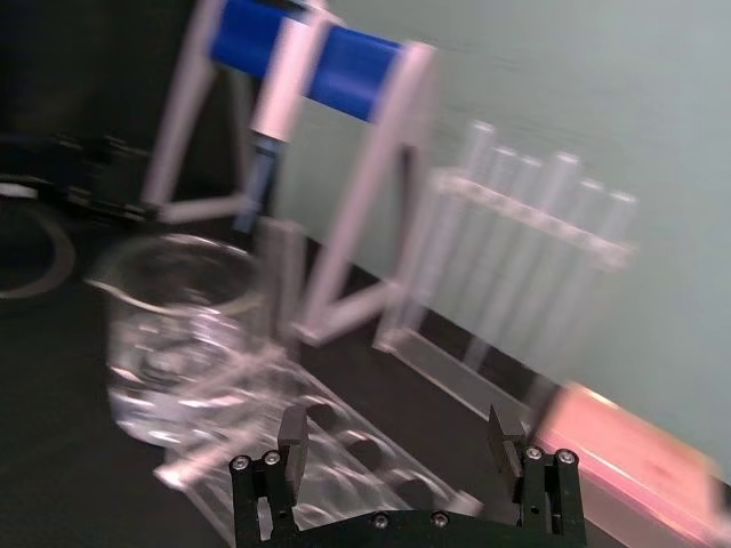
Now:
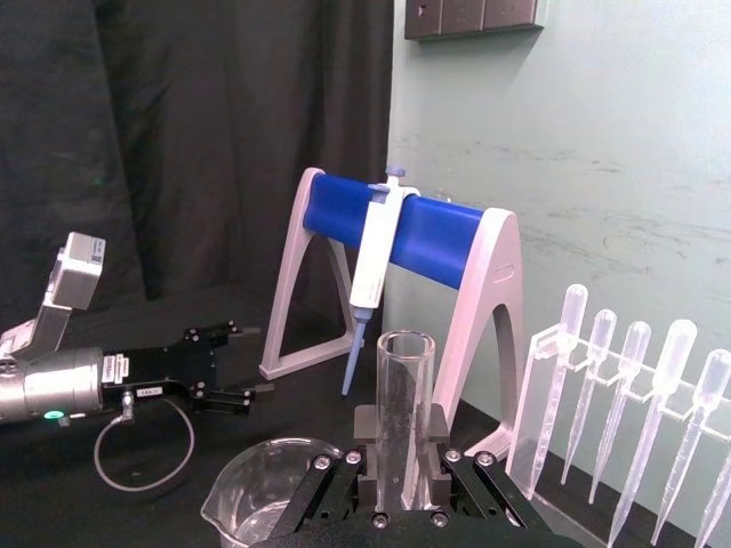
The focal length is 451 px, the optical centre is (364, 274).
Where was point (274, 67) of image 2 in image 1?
out of view
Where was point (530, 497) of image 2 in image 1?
[411, 331]
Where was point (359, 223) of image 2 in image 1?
[271, 53]
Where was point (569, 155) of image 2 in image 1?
[478, 46]
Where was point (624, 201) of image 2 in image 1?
[519, 99]
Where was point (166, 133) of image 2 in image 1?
out of view
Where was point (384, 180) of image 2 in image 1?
hidden
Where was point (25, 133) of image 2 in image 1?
out of view
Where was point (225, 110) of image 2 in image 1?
out of view
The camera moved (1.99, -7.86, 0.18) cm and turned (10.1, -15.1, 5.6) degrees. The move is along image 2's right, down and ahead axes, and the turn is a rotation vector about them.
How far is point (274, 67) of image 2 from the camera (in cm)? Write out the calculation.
Same point in image 1: out of view, so can't triangulate
Estimated depth ≈ 80.3 cm
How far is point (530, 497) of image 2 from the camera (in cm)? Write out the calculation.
Same point in image 1: (411, 331)
Lens distortion: small
Without the rotation = (411, 331) rotated by (-10.1, 15.1, -5.6) degrees = (553, 410)
Parallax in y = 410 − 497 = -87 px
Pixels from centre = 410 − 274 = 136 px
Depth = (focal length × move down − pixels from centre × move ahead) ÷ parallax = (451 × (-7.86) − 136 × 0.18) ÷ (-87) = (-3544.86 − 24.48) ÷ (-87) = -3569.34 ÷ (-87) = 41.0 cm
